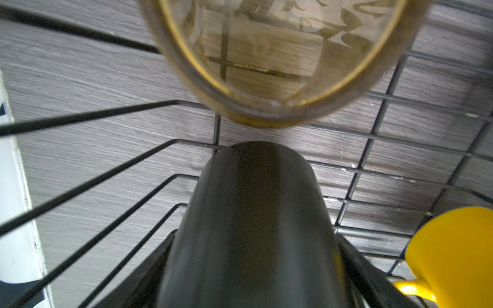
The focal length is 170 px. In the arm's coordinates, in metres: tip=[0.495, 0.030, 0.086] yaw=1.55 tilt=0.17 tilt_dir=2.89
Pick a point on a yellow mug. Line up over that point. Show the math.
Yellow mug: pixel (449, 252)
Going straight down, the gripper lands at: (248, 187)
Offset right in the picture: about 0.150 m
Offset up in the picture: about -0.033 m
Picture right, in the arm's axes = (cos(yaw), sin(yaw)) = (cos(1.55), sin(1.55)) = (0.021, 1.000)
Picture up, in the arm's axes = (-sin(yaw), cos(yaw)) = (-1.000, 0.021)
Move = offset right * picture right + offset up * picture up = 0.150 * (0.021, 1.000) + (-0.033) * (-1.000, 0.021) = (0.036, 0.149) m
Goal = tip + move = (0.495, 0.030) + (0.036, 0.149) = (0.531, 0.179) m
Length of the move = sqrt(0.036^2 + 0.149^2) = 0.153 m
Lined up already (within 0.02 m)? 0.153 >= 0.02, so no
